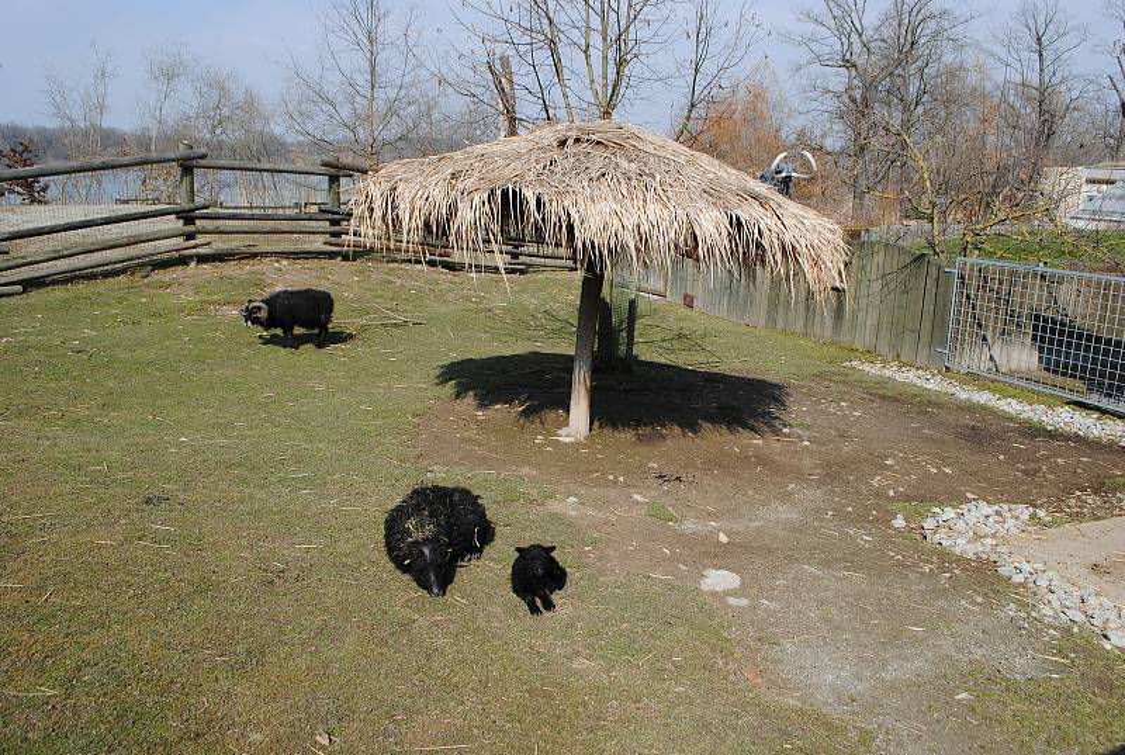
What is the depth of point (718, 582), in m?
4.539
